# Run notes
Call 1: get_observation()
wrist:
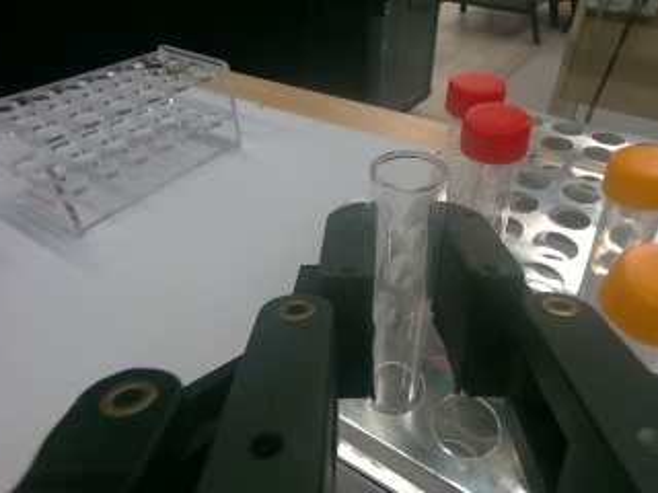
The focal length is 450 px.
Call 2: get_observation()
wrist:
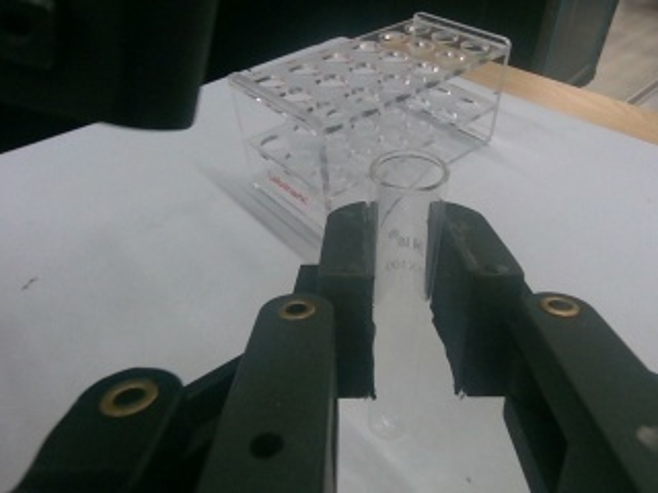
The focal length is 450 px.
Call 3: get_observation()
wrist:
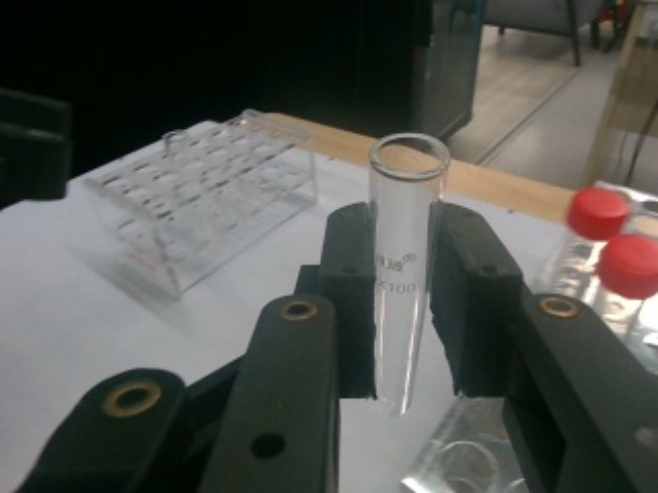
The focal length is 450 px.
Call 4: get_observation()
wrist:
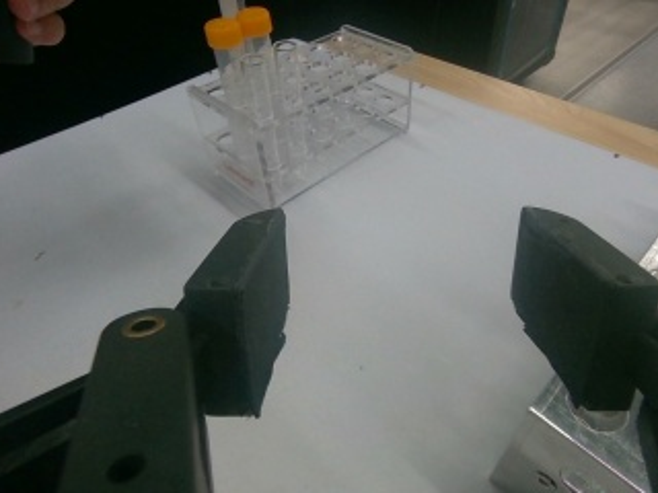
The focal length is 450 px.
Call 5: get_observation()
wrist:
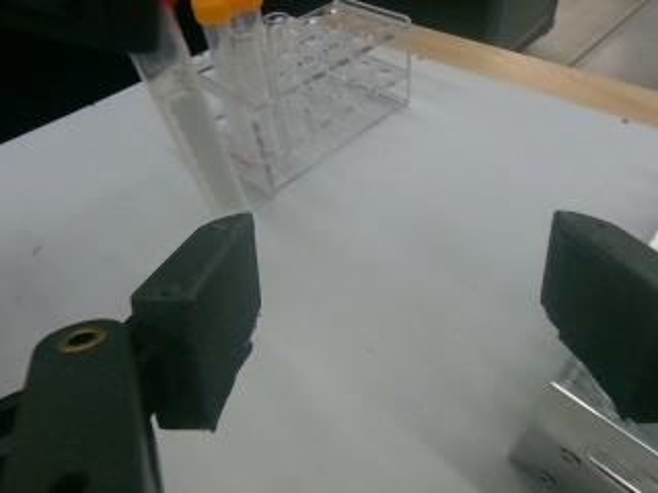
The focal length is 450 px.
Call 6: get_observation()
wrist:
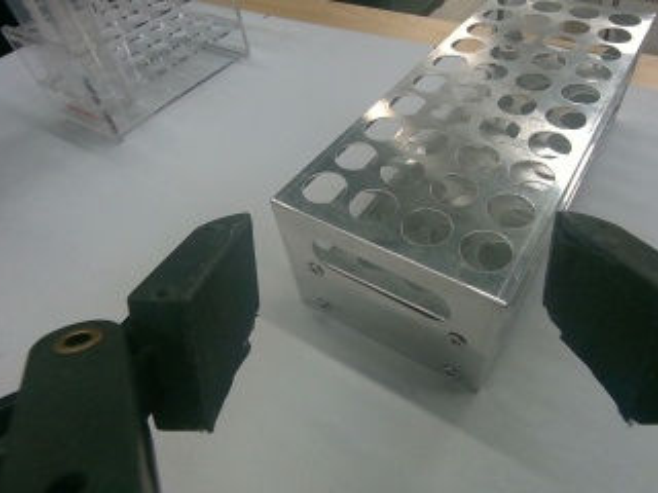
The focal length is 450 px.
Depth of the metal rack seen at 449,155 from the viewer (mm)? 191 mm
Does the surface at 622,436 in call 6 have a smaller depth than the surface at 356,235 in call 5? Yes
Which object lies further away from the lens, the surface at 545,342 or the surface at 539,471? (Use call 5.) The surface at 545,342
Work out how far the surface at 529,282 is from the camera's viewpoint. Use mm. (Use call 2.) 221 mm
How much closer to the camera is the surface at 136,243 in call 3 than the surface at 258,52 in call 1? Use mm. 1106 mm
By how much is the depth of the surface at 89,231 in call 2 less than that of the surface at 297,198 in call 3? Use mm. 146 mm
